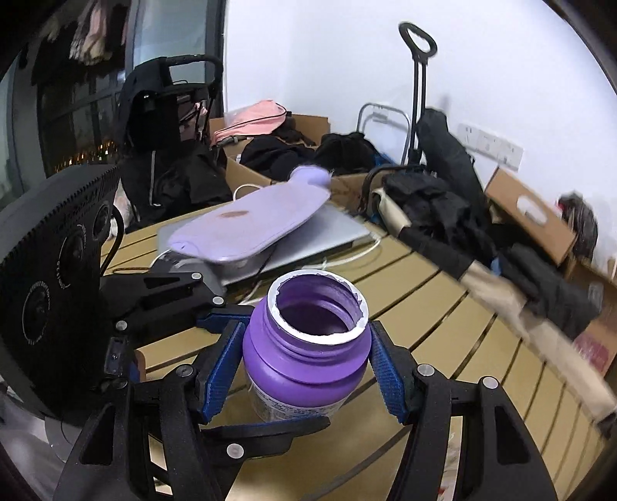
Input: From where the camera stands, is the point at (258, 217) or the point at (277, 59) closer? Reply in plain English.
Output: The point at (258, 217) is nearer the lens.
